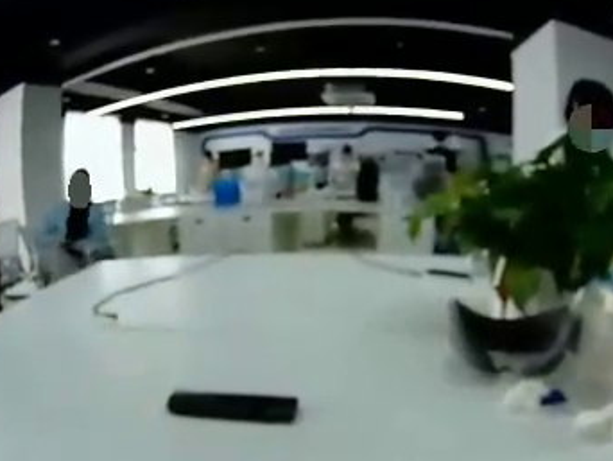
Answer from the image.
I need the actual distance from the point at (350, 305) to the point at (527, 221), not the on-screen one. [inches] Just the number.

14.6

I need the actual distance from the point at (492, 382) to the point at (271, 60), not the on-screen one. [inches] Just the number.

186.3

I need the actual distance from the point at (556, 278) to the point at (205, 54), not the on-screen one. [inches] Just the number.

180.0

Guess how far the point at (271, 60) is from the lens. [inches] Just the number.

174.8

Need to know the nearer one: the point at (527, 221) or the point at (350, 305).

point at (527, 221)

Tell me how far into the scene the point at (492, 382) sits, measured from the camera. [inches] Just the number.

15.7

Work out which of the point at (405, 248) and the point at (556, 278) is closer to the camera.

point at (556, 278)

